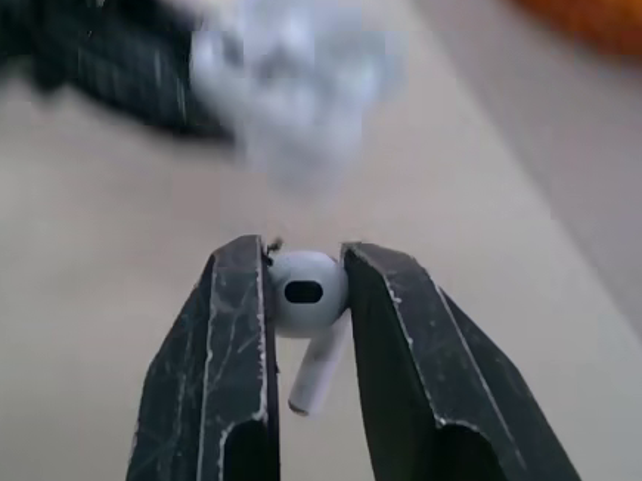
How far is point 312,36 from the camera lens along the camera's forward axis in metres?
0.144

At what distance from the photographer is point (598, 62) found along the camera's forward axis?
1.290 ft

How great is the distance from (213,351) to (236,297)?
0.035 ft

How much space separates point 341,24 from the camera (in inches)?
5.79

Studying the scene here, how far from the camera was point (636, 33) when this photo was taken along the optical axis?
0.407 m

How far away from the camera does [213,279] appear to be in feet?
0.265

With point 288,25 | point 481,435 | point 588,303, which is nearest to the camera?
point 481,435

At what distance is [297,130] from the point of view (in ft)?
0.499

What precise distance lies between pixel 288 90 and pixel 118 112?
2.43 inches

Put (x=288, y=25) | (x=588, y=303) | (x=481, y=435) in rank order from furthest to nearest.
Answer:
(x=588, y=303) → (x=288, y=25) → (x=481, y=435)

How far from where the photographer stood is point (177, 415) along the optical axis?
60 millimetres

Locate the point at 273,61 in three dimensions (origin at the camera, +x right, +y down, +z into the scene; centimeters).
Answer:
(-1.2, -4.6, 14.6)

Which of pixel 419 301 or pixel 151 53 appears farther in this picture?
pixel 151 53

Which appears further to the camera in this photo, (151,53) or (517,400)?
(151,53)

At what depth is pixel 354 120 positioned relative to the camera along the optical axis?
0.503 feet

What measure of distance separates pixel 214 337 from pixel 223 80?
0.322 feet

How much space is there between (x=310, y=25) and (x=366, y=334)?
0.299 feet

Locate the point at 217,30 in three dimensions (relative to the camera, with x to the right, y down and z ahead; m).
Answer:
(-0.028, -0.057, 0.150)

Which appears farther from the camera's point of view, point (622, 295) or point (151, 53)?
point (622, 295)

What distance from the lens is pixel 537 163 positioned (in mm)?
329

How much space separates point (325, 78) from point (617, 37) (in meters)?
0.348

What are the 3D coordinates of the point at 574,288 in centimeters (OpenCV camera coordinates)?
(12.1, 2.3, 29.0)

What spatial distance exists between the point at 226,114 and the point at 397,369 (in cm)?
10.8
